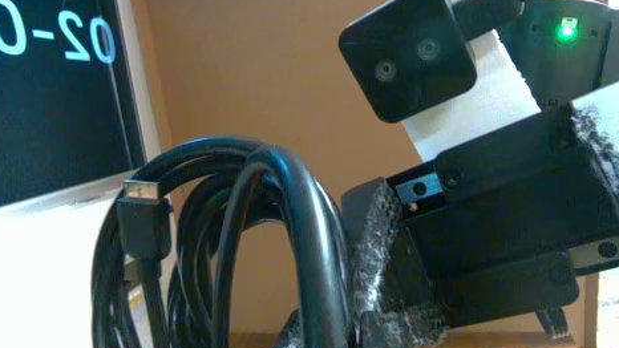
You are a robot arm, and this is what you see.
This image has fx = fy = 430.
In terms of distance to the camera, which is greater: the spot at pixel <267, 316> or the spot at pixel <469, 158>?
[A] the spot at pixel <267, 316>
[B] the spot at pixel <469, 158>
A
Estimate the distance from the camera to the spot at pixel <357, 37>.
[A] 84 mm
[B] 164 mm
B
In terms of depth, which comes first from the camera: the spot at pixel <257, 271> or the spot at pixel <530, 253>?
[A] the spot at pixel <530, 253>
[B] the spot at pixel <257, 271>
A
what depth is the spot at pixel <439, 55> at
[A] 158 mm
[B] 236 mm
A
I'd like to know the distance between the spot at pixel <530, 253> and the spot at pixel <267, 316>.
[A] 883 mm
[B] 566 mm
A
